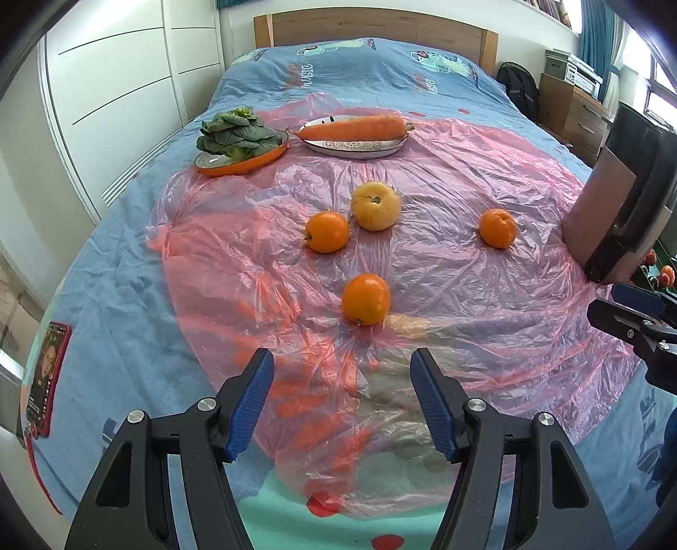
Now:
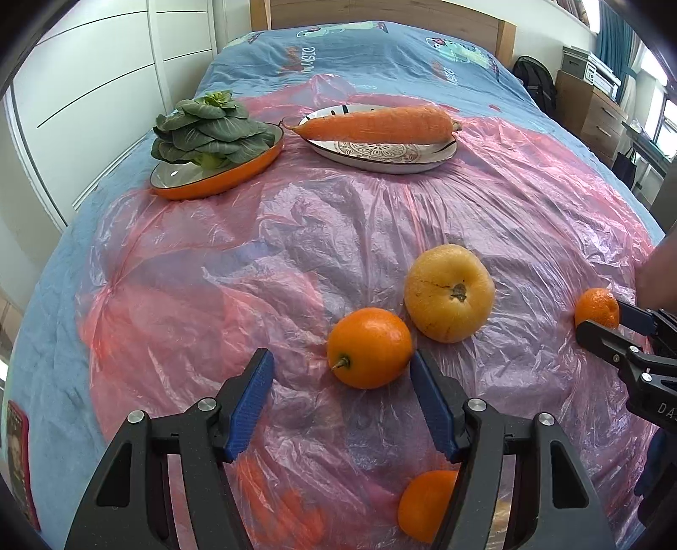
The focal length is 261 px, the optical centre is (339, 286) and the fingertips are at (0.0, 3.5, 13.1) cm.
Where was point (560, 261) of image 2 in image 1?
[469, 199]
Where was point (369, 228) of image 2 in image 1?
[337, 183]
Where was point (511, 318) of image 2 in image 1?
[420, 222]
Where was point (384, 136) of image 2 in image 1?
[354, 136]
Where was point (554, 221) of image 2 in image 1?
[472, 179]
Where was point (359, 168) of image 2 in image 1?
[336, 155]
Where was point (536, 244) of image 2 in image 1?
[450, 190]
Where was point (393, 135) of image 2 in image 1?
[359, 135]
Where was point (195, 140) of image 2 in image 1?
[231, 139]
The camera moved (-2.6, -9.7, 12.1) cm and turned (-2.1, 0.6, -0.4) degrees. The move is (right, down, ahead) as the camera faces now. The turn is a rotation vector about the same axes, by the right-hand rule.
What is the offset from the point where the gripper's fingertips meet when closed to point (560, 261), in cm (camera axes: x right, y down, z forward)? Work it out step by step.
In image 1: (469, 199)
Lens distortion: too large to triangulate
Estimated depth ≈ 16.0 cm
Right of the camera ≈ 18.7 cm
Down from the camera ≈ -2.1 cm
From the fingertips = (right, down, depth) − fingertips = (18.7, -2.1, 16.0) − (0.0, 3.5, 13.1) = (18.7, -5.6, 2.9) cm
Would closing now pinch that exact spot? no
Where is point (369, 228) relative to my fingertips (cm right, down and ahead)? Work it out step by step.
In image 1: (337, 183)
Lens distortion: too large to triangulate
Estimated depth ≈ 17.7 cm
Right of the camera = (x − centre x) × depth ÷ focal length = (369 − 339) × 17.7 ÷ 261 = 2.0 cm
Down from the camera = (y − centre y) × depth ÷ focal length = (228 − 286) × 17.7 ÷ 261 = -3.9 cm
From the fingertips = (right, down, depth) − fingertips = (2.0, -3.9, 17.7) − (0.0, 3.5, 13.1) = (2.0, -7.4, 4.6) cm
Would closing now pinch that exact spot? no
